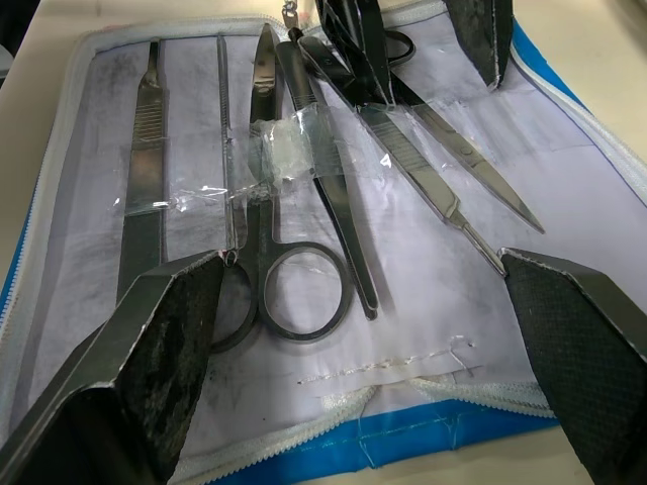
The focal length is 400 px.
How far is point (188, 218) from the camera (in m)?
0.11
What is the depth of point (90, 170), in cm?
11.9
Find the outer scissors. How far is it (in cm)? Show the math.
Location: (261, 253)
Edges: (234, 253), (346, 271)
Size in pixels = √((346 - 234)² + (271 - 253)²) = 113 px
Actual size ≈ 2.9 cm
Depth = focal length × actual size / size in pixels = 400 × 2.9 / 113 = 10.3 cm
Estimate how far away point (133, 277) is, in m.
0.10
